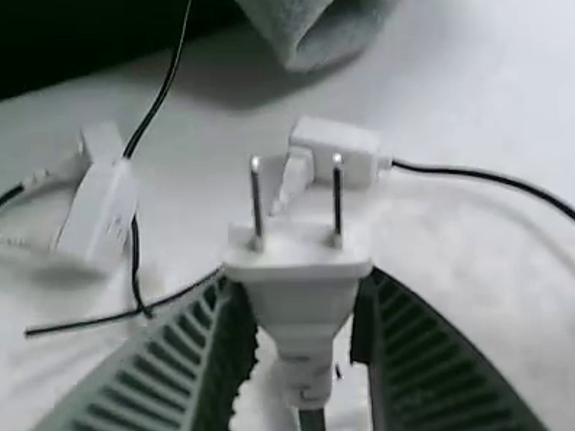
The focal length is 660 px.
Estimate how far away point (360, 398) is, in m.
0.26
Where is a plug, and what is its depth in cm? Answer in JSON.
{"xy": [301, 269], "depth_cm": 11.6}
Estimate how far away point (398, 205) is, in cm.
32.2
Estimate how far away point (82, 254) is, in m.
0.30
